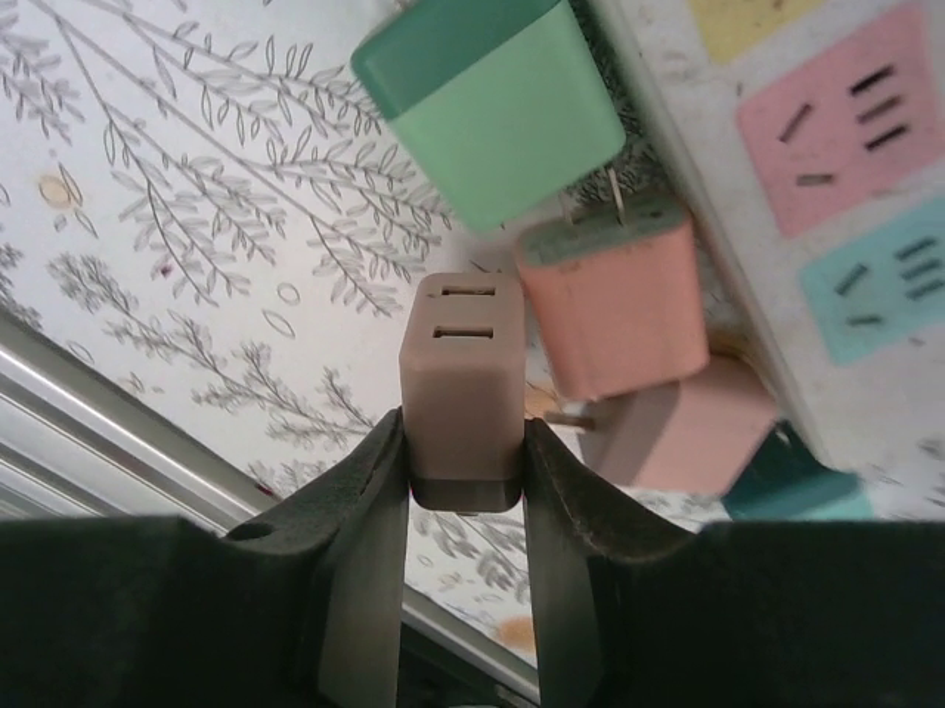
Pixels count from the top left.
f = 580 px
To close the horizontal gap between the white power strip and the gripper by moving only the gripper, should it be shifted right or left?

Right.

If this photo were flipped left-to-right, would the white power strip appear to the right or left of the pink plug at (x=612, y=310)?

Left.

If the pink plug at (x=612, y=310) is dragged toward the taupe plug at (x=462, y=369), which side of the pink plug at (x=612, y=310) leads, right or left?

Left.

